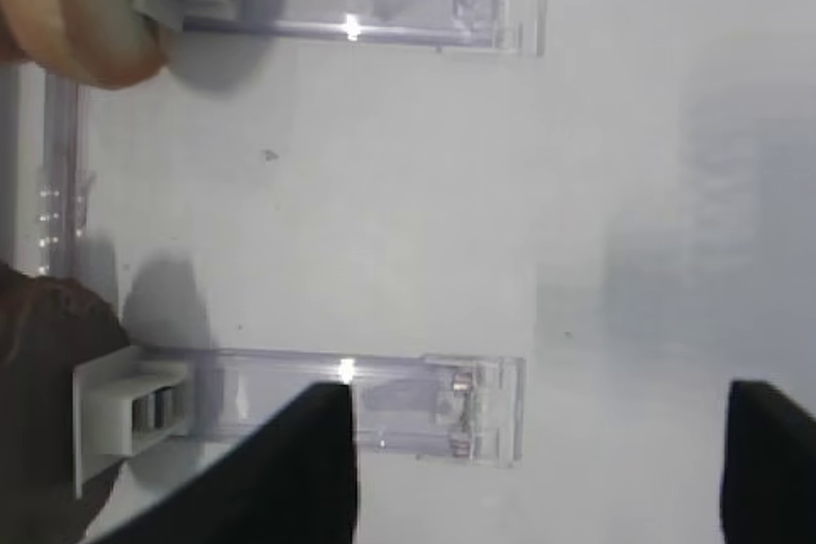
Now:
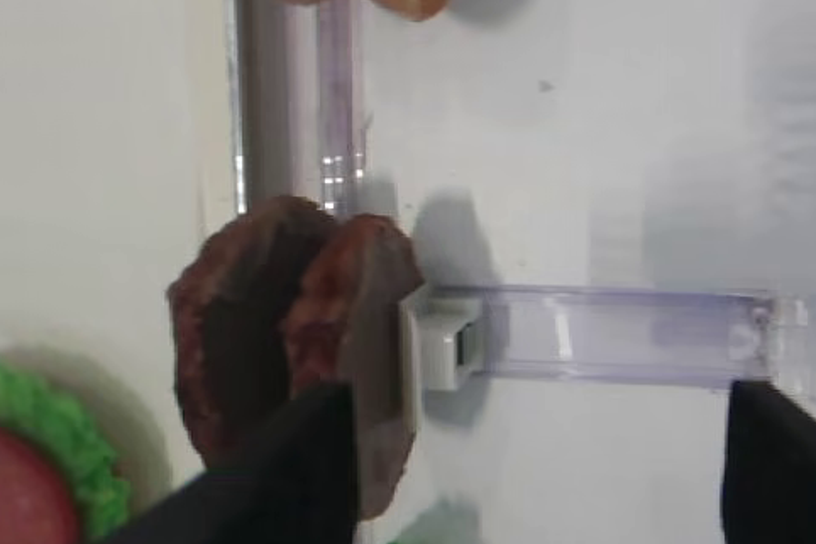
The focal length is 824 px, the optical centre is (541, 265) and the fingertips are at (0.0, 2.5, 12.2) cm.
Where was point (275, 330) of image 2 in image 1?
out of view
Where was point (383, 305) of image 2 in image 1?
[55, 370]
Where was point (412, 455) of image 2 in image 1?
[97, 521]
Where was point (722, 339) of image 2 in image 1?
[430, 405]
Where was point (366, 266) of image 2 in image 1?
[18, 331]
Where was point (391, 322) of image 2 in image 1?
[65, 387]
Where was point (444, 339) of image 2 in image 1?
[122, 403]
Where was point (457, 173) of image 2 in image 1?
[180, 236]
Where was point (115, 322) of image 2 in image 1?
out of view
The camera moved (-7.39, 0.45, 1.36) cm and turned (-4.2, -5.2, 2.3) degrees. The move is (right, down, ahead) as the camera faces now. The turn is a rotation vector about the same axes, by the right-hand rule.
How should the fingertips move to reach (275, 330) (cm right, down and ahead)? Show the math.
In image 1: out of view, so can't triangulate
Depth ~ 24.3 cm
Right of the camera = (x - centre x) * depth / focal length = (275 - 541) * 24.3 / 824 = -7.8 cm
Down from the camera = (y - centre y) * depth / focal length = (330 - 265) * 24.3 / 824 = 1.9 cm
Offset = (right, down, depth) - fingertips = (-7.8, 1.9, 24.3) - (0.0, 2.5, 12.2) = (-7.8, -0.6, 12.1) cm
If I closed now, would that point be between the fingertips? no
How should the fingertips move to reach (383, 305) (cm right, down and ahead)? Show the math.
In image 1: (55, 370)
Lens distortion: small
With the camera's turn undone = (55, 370) rotated by (4.2, 5.2, -2.3) degrees = (157, 322)
Parallax in x = 157 - 383 = -226 px
Pixels from centre = 157 - 541 = -384 px
Depth = (focal length * move right - pixels from centre * move ahead) / parallax = (824 * (-7.39) - (-384) * 1.36) / (-226) = (-6089.36 - (-522.24)) / (-226) = -5567.12 / (-226) = 24.6 cm
Right of the camera = (x - centre x) * depth / focal length = (383 - 541) * 24.6 / 824 = -4.7 cm
Down from the camera = (y - centre y) * depth / focal length = (305 - 265) * 24.6 / 824 = 1.2 cm
Offset = (right, down, depth) - fingertips = (-4.7, 1.2, 24.6) - (0.0, 2.5, 12.2) = (-4.7, -1.3, 12.4) cm
If I closed now, would that point be between the fingertips? no
